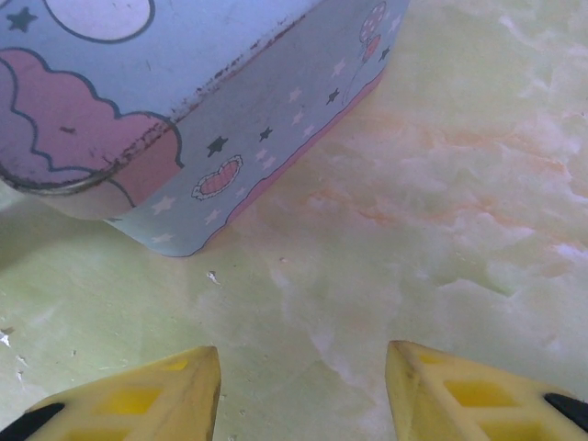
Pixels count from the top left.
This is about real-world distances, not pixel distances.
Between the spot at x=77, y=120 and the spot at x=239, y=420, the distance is 4.0 inches.
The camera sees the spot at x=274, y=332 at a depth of 4.9 inches.
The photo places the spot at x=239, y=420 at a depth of 4.6 inches.
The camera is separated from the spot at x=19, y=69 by 2.6 inches.
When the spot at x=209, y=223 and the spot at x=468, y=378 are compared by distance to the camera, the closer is the spot at x=468, y=378.
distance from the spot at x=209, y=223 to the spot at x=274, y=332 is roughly 1.7 inches
